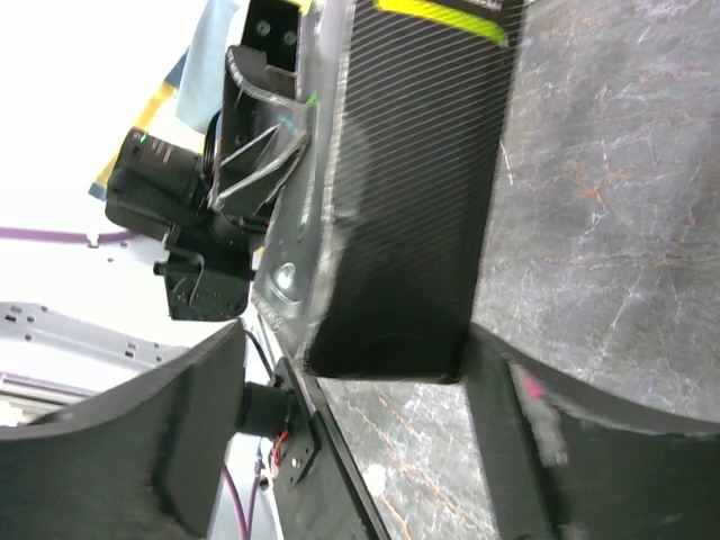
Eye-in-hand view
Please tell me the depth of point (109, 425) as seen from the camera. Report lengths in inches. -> 2.7
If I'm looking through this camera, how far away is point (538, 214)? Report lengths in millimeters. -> 328
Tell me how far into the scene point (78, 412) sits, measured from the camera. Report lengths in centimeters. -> 7.7
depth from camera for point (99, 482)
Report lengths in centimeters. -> 6.4
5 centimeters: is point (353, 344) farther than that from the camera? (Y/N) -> Y
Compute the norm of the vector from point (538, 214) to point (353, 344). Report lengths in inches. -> 10.1
